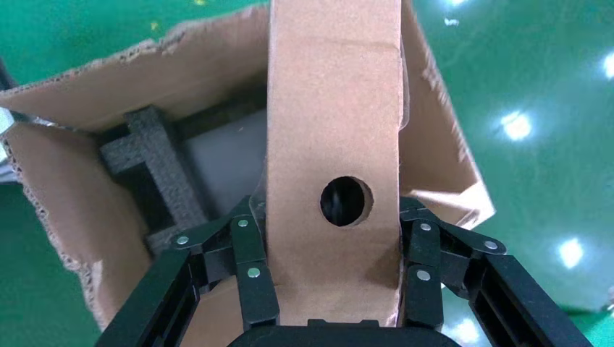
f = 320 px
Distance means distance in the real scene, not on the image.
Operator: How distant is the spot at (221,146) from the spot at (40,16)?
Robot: My estimate is 30.8 centimeters.
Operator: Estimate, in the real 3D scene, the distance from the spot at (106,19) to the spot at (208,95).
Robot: Roughly 17.0 centimeters in a straight line.
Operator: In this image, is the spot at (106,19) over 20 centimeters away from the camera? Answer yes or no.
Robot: Yes.
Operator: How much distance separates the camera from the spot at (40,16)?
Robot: Approximately 42.8 centimeters.
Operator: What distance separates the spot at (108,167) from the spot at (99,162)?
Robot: 1.4 centimeters or so.
